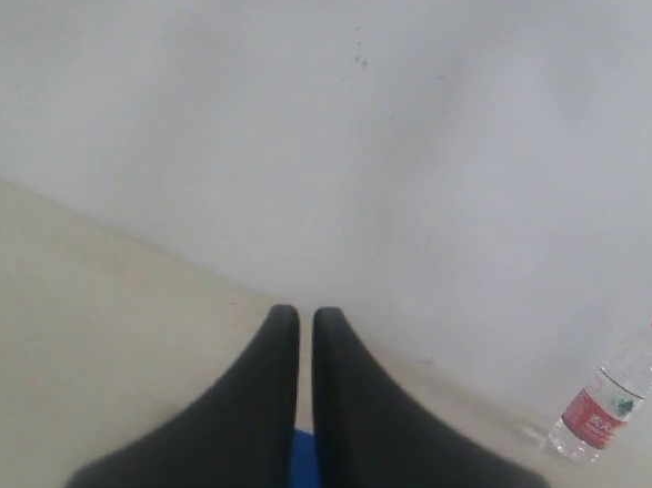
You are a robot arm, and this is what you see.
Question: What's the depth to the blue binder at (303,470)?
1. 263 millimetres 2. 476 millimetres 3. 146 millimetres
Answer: 2

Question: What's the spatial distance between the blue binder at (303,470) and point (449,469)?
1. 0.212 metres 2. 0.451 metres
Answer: 2

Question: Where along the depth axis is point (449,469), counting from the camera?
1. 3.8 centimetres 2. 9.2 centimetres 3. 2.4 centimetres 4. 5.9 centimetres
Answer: 4

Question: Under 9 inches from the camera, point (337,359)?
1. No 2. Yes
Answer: 2

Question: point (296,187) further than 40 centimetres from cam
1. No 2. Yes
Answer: 2

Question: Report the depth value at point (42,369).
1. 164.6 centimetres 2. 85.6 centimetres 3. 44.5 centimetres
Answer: 3

